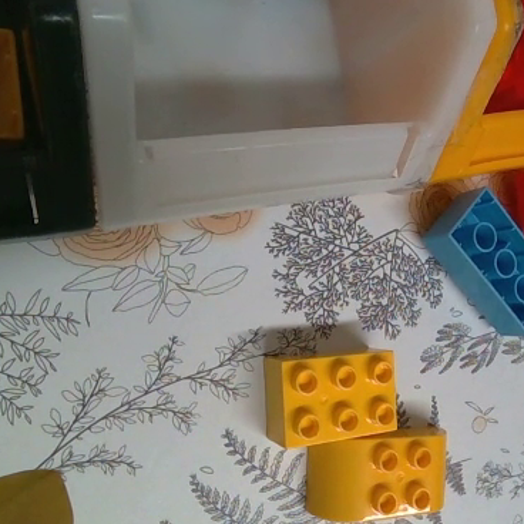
### To come at the small blue brick at (476, 241) from its side facing the gripper, should you approach it from its right or left, in the camera's view?
left

### If you push the small blue brick at (476, 241) sideways from its right side, as seen from the camera, does it move toward the gripper or away from the gripper?
toward the gripper

